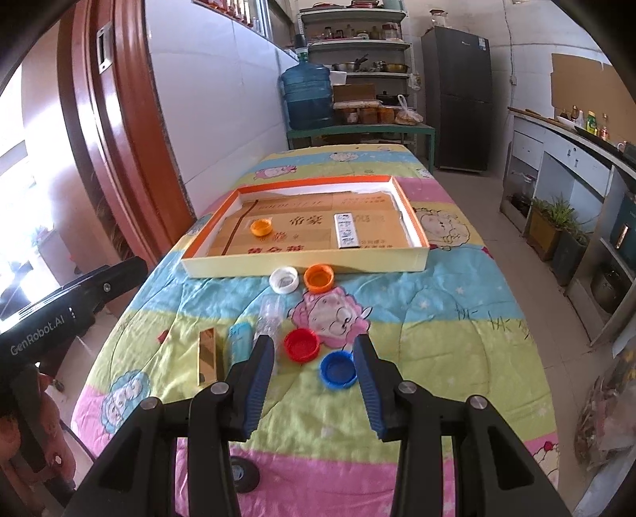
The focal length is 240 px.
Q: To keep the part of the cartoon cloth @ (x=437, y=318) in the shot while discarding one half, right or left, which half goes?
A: left
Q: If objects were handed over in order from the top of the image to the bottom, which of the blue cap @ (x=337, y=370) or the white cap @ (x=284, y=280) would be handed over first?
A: the white cap
